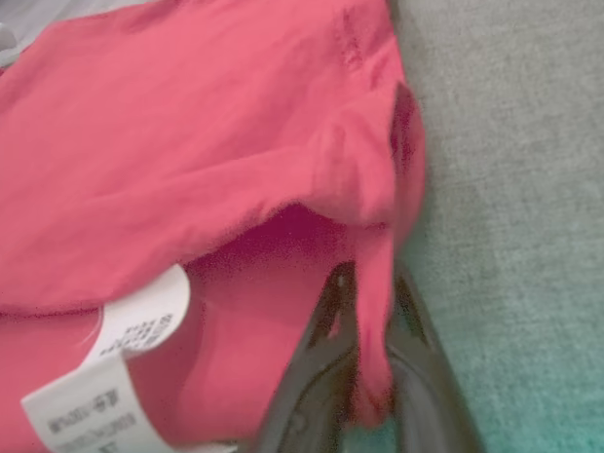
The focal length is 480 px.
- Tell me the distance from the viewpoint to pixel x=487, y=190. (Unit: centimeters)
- It's about 10.7 centimeters away.
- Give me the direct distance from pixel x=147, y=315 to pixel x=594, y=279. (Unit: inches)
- About 3.7 inches apart.
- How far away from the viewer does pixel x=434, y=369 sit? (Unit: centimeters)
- Estimated at 6.9 centimeters.
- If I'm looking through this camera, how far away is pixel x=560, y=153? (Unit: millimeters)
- About 106 millimeters.
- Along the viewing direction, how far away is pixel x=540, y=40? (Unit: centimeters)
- It's about 13.5 centimeters away.
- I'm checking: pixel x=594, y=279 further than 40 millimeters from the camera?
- yes
